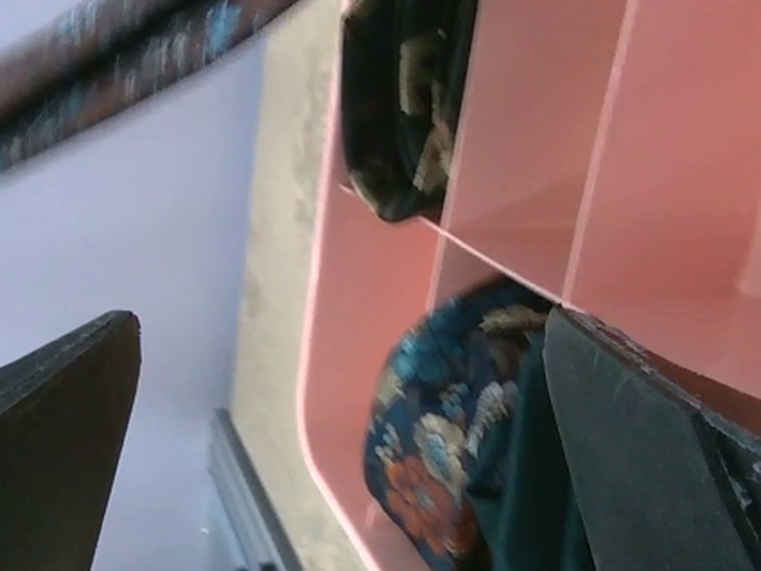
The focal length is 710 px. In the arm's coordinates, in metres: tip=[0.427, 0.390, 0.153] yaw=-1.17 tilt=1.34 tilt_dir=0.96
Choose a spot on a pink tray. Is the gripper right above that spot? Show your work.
Pink tray: at (681, 158)
Going straight down, the gripper lands at: (583, 319)
Error right in the picture: about 0.019 m
Error up in the picture: about 0.039 m
Picture right, in the arm's axes = (cos(yaw), sin(yaw)) = (cos(-1.17), sin(-1.17)) = (0.390, -0.921)
Picture up, in the arm's axes = (-sin(yaw), cos(yaw)) = (0.921, 0.390)
Move = error right * picture right + error up * picture up = 0.019 * (0.390, -0.921) + 0.039 * (0.921, 0.390) = (0.043, -0.002) m
New position = tip + move = (0.427, 0.390) + (0.043, -0.002) = (0.470, 0.388) m
Length of the move = sqrt(0.043^2 + (-0.002)^2) = 0.043 m
Lined up (within 0.02 m)? 0.043 >= 0.02, so no
